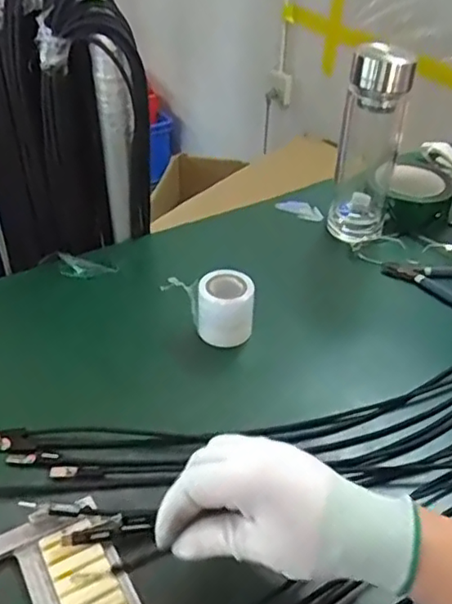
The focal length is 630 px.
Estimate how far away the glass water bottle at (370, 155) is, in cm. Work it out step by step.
Edge pixels: (389, 44), (348, 243)
Actual size ≈ 22.4 cm
Apparent size = √((389 - 348)² + (243 - 44)²) = 203 px
Distance from the camera = focal length × actual size / apparent size = 630 × 22.4 / 203 = 69.5 cm
